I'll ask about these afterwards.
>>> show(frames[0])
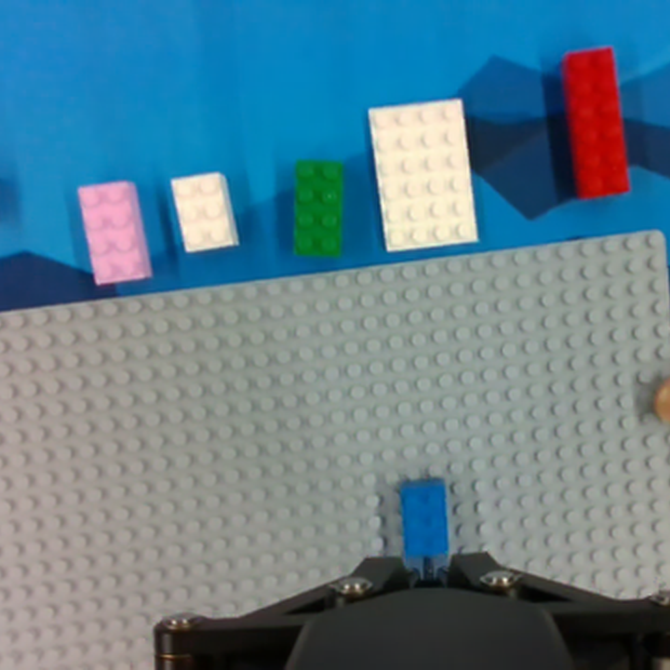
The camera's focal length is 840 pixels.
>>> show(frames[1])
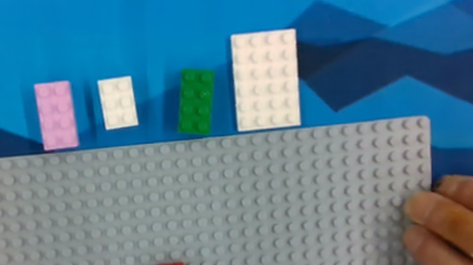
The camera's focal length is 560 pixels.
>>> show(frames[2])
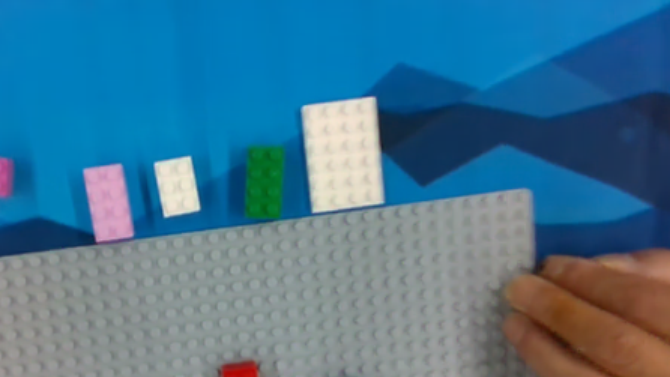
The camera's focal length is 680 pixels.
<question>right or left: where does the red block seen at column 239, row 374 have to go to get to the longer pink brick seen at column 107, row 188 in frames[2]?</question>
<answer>Left</answer>
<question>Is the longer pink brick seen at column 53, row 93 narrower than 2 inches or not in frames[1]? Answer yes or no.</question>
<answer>Yes</answer>
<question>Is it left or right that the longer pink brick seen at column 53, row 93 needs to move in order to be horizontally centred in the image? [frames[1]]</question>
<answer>Right</answer>
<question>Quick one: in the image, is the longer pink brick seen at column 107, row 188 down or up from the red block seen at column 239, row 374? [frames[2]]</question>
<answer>Up</answer>
